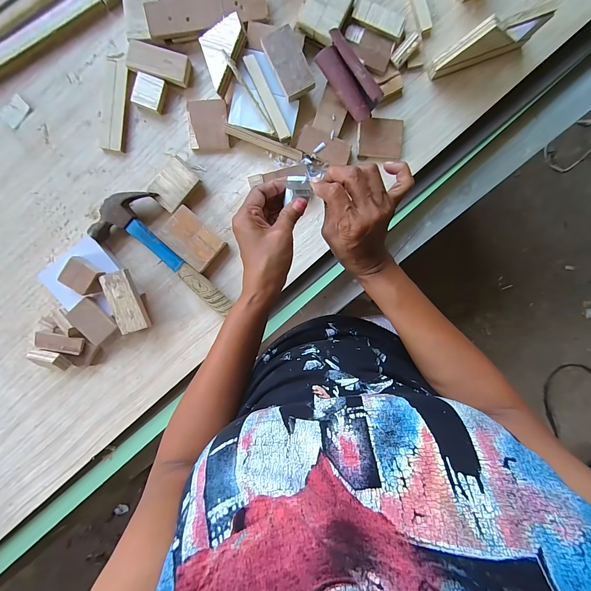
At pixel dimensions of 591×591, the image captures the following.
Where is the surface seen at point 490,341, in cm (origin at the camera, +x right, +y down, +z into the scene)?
(84.6, 19.8, 127.1)

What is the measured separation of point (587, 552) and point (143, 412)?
0.516 m

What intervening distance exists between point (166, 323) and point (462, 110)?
543mm

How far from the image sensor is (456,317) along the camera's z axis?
4.022ft

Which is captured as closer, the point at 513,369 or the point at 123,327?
the point at 123,327

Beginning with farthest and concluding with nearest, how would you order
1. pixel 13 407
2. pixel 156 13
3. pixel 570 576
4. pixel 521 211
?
1. pixel 521 211
2. pixel 13 407
3. pixel 156 13
4. pixel 570 576

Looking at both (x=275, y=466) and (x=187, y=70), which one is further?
(x=187, y=70)

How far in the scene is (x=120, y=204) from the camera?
408 millimetres

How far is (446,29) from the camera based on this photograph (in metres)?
0.410

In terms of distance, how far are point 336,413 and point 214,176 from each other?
1.252ft

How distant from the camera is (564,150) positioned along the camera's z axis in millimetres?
1132

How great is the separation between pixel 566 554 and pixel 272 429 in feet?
0.496

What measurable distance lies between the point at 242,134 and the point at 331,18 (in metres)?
0.187

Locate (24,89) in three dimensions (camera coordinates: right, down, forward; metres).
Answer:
(-0.383, -0.291, 0.415)

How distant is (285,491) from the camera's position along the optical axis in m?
0.151

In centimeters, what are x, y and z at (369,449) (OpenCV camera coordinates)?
(4.4, 9.2, 17.4)

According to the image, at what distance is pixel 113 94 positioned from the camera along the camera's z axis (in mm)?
412

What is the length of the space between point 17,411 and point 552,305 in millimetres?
1709

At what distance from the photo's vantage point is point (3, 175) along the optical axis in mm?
432

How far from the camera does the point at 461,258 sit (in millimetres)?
1184

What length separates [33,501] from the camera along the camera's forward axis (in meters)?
0.482

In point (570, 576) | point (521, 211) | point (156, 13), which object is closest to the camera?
point (570, 576)
